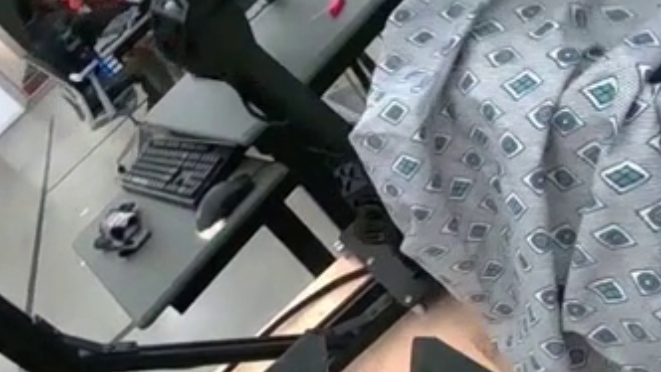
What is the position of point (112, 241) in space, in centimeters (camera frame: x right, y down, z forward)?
(-42.4, 10.9, 123.8)

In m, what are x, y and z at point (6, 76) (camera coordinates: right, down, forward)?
(-2.570, -0.864, 5.133)

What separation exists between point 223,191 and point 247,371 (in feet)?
1.150

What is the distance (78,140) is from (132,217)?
4138mm

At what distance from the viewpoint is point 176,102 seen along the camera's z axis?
1.477 metres

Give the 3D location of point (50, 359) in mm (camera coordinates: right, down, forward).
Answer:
(-274, 169, 608)

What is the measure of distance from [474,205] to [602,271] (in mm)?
93

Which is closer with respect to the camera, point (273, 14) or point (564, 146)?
point (564, 146)

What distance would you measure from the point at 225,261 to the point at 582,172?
2.458ft

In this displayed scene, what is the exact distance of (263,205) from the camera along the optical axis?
1.071 meters

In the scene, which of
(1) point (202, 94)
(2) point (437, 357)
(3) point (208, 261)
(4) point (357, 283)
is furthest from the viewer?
(1) point (202, 94)

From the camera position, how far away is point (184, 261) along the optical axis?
1041 millimetres

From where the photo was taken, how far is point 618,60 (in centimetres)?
38.8

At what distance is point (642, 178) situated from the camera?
0.361 m

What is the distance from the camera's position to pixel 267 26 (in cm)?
141.3

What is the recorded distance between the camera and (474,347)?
25.80 inches

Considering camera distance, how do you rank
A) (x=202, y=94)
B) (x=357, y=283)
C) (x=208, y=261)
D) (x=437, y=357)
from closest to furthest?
(x=437, y=357)
(x=357, y=283)
(x=208, y=261)
(x=202, y=94)

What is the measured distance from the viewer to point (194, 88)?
4.805 feet

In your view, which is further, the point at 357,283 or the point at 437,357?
the point at 357,283

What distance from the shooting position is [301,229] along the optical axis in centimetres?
171.3

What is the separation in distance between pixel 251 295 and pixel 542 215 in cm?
197.2

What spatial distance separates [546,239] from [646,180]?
0.070 metres

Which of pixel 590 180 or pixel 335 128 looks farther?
pixel 335 128
